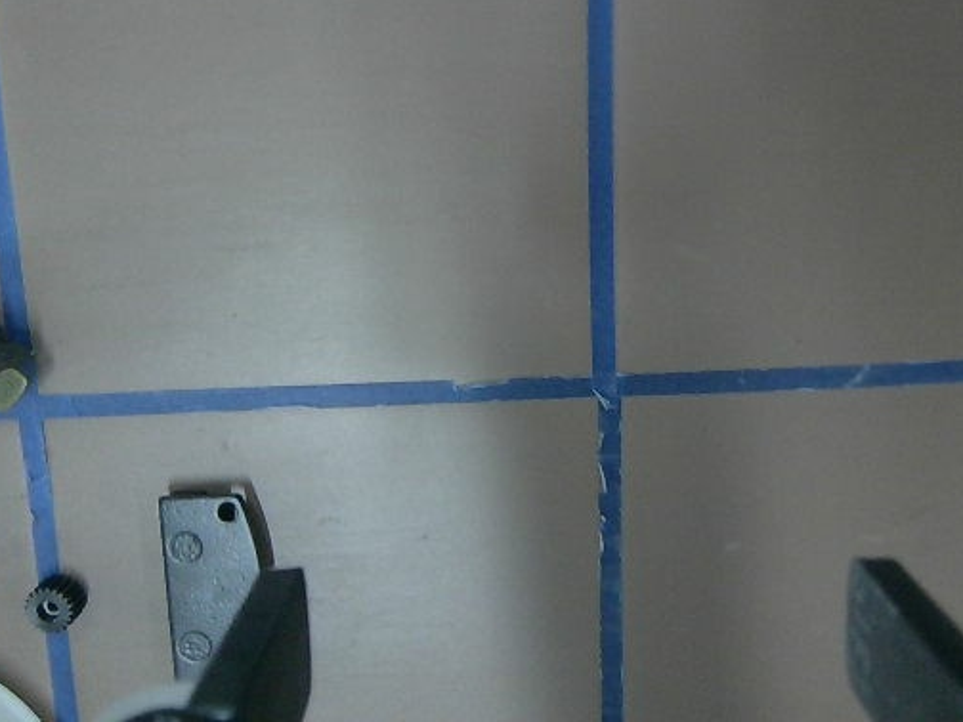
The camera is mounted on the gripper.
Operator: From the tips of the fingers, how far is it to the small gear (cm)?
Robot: 30.2 cm
